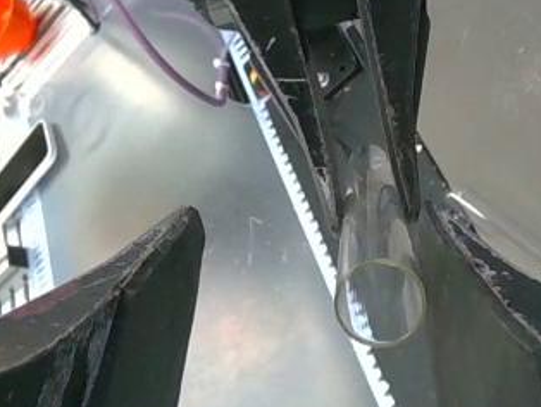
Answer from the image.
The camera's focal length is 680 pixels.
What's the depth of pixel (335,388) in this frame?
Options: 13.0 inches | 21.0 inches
21.0 inches
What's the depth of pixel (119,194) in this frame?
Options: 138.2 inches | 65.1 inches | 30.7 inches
30.7 inches
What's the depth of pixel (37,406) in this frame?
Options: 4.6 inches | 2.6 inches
2.6 inches
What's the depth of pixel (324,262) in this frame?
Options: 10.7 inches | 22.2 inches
22.2 inches
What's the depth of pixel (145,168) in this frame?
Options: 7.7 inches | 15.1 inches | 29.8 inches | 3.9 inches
29.8 inches
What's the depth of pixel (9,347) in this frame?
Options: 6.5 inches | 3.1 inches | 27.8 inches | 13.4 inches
3.1 inches
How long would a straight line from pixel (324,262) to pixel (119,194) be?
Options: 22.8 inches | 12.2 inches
12.2 inches
